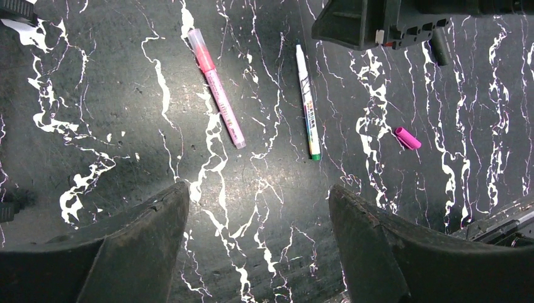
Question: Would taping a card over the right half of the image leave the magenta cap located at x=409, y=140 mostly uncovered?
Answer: no

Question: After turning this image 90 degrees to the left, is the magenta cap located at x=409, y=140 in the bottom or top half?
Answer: top

